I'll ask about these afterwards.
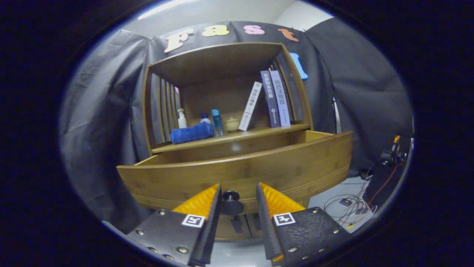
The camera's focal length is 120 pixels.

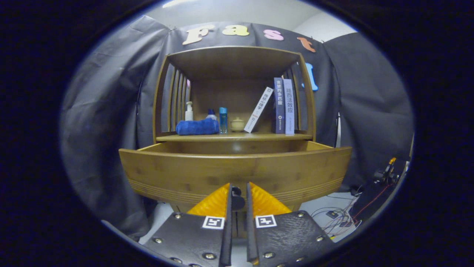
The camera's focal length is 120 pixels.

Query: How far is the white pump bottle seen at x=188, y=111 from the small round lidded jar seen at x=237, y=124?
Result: roughly 27.2cm
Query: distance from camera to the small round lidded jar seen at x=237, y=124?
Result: roughly 60.5cm
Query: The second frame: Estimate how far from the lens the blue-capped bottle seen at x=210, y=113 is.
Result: roughly 64.0cm
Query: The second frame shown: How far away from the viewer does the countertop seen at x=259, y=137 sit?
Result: roughly 36.0cm
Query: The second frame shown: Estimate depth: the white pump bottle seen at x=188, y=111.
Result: roughly 59.4cm
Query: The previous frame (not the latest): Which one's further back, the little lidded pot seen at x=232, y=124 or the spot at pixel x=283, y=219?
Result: the little lidded pot seen at x=232, y=124
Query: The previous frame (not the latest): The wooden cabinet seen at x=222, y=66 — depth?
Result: roughly 49.9cm
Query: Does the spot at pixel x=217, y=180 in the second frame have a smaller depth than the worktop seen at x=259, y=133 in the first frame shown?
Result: yes
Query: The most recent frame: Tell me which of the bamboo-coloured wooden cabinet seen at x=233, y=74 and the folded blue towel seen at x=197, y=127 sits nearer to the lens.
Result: the folded blue towel
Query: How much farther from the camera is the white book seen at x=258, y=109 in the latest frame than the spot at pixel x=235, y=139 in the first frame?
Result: 18.6cm
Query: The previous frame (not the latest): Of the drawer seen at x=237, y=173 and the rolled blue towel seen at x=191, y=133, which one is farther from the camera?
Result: the rolled blue towel
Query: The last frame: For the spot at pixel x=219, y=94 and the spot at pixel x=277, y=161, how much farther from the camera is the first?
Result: roughly 49.6cm
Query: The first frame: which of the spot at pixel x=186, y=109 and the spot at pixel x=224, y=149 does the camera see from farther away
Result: the spot at pixel x=186, y=109
